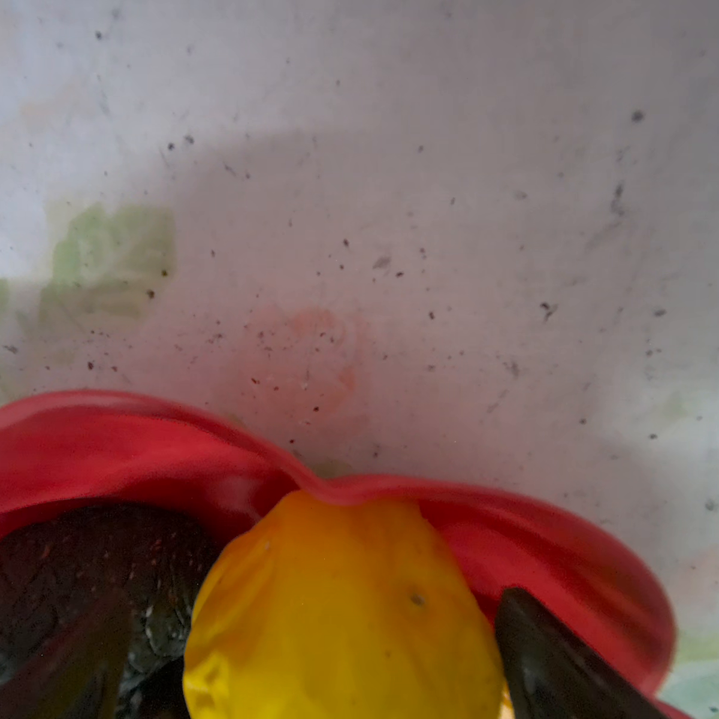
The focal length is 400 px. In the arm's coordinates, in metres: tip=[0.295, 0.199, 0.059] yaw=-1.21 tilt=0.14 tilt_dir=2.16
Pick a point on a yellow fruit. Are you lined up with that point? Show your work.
Yellow fruit: pixel (342, 625)
Going straight down, the gripper lands at: (316, 604)
Error right in the picture ≈ 0.006 m
Error up in the picture ≈ 0.008 m, after correcting for the viewing angle (in raw pixels, the point is below the landing spot)
Picture right, in the arm's axes = (cos(yaw), sin(yaw)) = (cos(-1.21), sin(-1.21)) = (0.353, -0.936)
Picture up, in the arm's axes = (-sin(yaw), cos(yaw)) = (0.936, 0.353)
Move = error right × picture right + error up × picture up = 0.006 × (0.353, -0.936) + 0.008 × (0.936, 0.353) = (0.010, -0.003) m
Goal = tip + move = (0.295, 0.199) + (0.010, -0.003) = (0.305, 0.196) m
Distance to move = √(0.010² + (-0.003)²) = 0.010 m
Lined up (within 0.02 m)? 0.010 < 0.02, so yes
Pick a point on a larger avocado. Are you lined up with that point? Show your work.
Larger avocado: pixel (38, 577)
Going straight down, the gripper lands at: (316, 604)
Error right in the picture ≈ -0.077 m
Error up in the picture ≈ -0.009 m, after correcting for the viewing angle (in raw pixels, the point is above the landing spot)
Picture right, in the arm's axes = (cos(yaw), sin(yaw)) = (cos(-1.21), sin(-1.21)) = (0.353, -0.936)
Picture up, in the arm's axes = (-sin(yaw), cos(yaw)) = (0.936, 0.353)
Move = error right × picture right + error up × picture up = -0.077 × (0.353, -0.936) + (-0.009) × (0.936, 0.353) = (-0.036, 0.069) m
Goal = tip + move = (0.295, 0.199) + (-0.036, 0.069) = (0.259, 0.268) m
Distance to move = √((-0.036)² + 0.069²) = 0.078 m
Lined up (within 0.02 m)? 0.078 ≥ 0.02, so no
